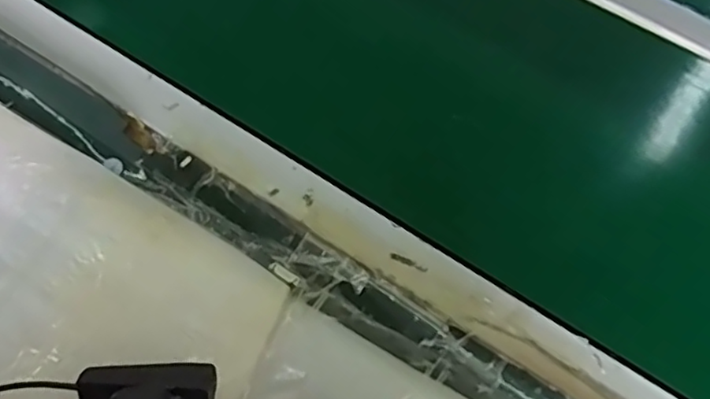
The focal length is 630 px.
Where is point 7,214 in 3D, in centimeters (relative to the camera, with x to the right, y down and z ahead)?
(-24.3, 1.0, 40.8)

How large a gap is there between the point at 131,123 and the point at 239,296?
0.531ft

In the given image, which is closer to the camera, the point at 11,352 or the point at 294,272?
the point at 11,352

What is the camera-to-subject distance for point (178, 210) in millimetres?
436

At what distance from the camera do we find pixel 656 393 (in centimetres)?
44.8

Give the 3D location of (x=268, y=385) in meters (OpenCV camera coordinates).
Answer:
(-0.058, 0.120, 0.398)

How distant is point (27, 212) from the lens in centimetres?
41.0

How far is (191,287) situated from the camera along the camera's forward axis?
1.350 ft

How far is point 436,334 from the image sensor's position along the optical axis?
1.446 feet

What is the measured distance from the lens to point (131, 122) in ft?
1.52

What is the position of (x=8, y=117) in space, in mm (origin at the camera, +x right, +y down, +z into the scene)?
(-263, -62, 444)

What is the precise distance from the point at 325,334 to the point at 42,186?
0.22 meters

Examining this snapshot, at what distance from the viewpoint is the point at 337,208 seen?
1.532 ft

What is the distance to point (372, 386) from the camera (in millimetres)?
415

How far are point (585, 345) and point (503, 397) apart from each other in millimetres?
73

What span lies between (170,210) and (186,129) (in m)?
0.08

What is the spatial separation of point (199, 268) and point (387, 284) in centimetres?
13.3

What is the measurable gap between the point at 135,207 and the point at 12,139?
11.1 centimetres

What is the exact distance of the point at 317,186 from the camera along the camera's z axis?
0.47m
